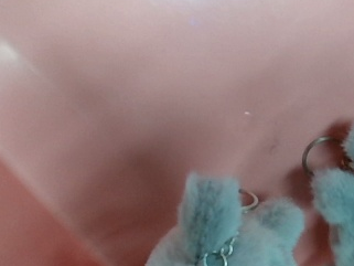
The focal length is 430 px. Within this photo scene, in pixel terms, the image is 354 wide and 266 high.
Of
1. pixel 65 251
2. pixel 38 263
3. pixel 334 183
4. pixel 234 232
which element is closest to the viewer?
pixel 234 232

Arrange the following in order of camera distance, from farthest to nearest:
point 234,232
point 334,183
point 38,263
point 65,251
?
point 65,251 > point 38,263 > point 334,183 > point 234,232

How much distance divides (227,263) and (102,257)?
0.124 m

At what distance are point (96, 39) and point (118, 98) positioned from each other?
2.8 cm

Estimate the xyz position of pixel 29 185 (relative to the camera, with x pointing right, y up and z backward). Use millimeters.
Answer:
(-74, -27, -228)

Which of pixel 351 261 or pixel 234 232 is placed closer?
pixel 234 232

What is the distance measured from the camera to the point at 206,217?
0.135 metres

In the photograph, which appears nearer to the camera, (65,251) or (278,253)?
(278,253)

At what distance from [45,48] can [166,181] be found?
0.082 metres

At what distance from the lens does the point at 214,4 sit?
0.647 ft

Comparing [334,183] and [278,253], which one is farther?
[334,183]

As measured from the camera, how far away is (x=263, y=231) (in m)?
0.149

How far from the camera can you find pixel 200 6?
0.198 meters

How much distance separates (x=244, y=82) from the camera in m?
0.206

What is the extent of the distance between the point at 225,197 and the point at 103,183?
0.103 metres

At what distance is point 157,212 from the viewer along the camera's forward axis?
0.229 m

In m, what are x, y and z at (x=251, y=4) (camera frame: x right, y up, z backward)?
(0.034, 0.057, -0.196)

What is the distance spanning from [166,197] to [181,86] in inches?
2.33

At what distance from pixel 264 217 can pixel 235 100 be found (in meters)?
0.068

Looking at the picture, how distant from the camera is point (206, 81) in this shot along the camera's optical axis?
207mm

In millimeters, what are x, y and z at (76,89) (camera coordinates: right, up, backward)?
(-45, 20, -212)

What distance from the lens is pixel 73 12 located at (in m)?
0.202

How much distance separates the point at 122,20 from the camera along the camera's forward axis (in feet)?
0.662
